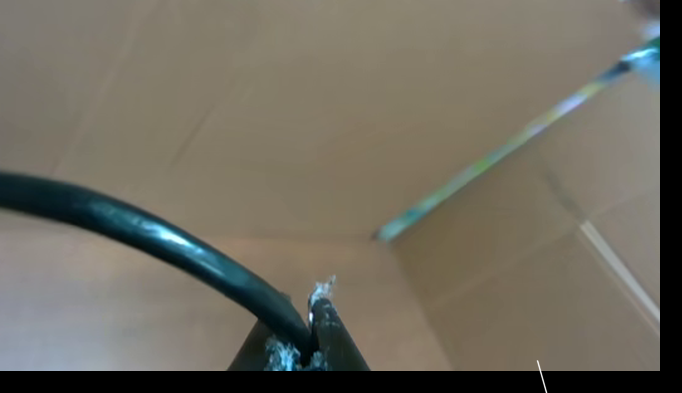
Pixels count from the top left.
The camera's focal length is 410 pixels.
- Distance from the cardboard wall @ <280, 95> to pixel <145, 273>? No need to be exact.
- 14 inches.
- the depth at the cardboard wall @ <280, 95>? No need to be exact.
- 22 inches.
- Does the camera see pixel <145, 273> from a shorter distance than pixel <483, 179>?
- Yes.
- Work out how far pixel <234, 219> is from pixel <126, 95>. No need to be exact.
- 15 inches.
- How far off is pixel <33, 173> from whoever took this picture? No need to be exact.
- 20 inches.
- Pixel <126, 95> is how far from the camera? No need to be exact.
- 18 inches.
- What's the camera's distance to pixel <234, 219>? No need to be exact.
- 31 inches.
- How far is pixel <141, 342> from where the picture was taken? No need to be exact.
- 23 inches.
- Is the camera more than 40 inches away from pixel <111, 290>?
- No.
